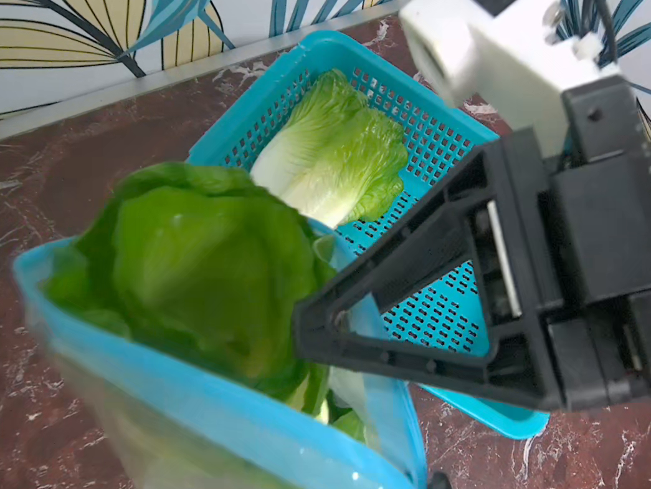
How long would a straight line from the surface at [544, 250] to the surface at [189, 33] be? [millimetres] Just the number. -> 545
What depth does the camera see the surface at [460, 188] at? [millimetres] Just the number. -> 114
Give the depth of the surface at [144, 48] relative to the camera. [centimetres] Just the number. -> 52.8
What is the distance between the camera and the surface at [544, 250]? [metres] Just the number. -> 0.093
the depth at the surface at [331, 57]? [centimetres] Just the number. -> 45.6
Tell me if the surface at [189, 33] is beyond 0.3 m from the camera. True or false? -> True.
